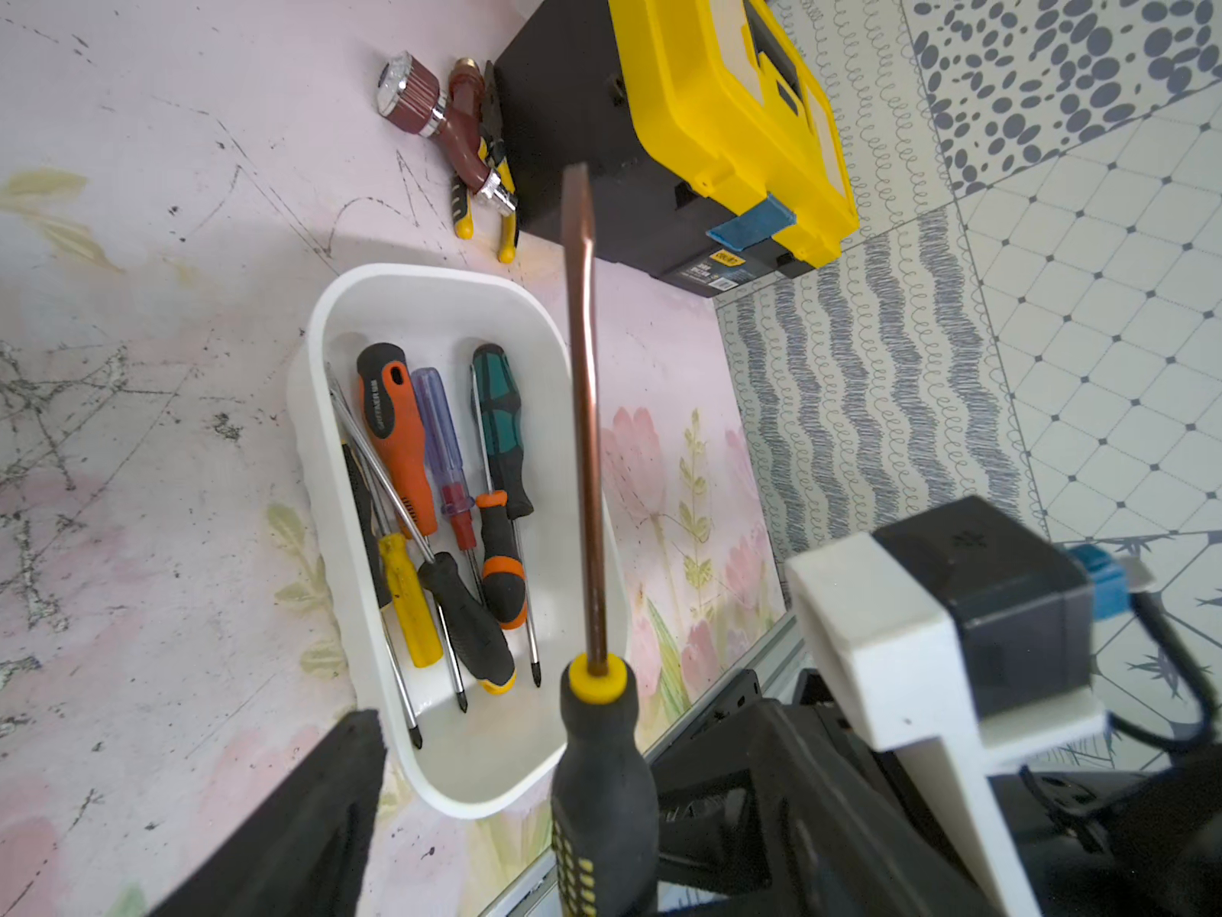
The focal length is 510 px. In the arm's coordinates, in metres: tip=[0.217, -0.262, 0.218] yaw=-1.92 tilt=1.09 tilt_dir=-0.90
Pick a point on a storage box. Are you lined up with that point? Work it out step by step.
Storage box: at (431, 274)
Spot straight below the gripper: (243, 697)
Gap right in the image ~ 0.028 m
Gap up in the image ~ 0.189 m
Image right, in the arm's axes = (cos(yaw), sin(yaw)) = (cos(-1.92), sin(-1.92)) = (-0.342, -0.940)
Image up, in the arm's axes = (-sin(yaw), cos(yaw)) = (0.940, -0.342)
Move = gap right * image right + gap up * image up = 0.028 * (-0.342, -0.940) + 0.189 * (0.940, -0.342) = (0.168, -0.091) m
Target = tip + move = (0.217, -0.262) + (0.168, -0.091) = (0.385, -0.353) m
Distance to move = sqrt(0.168**2 + (-0.091)**2) = 0.191 m
Lined up (within 0.02 m)? 0.191 >= 0.02, so no
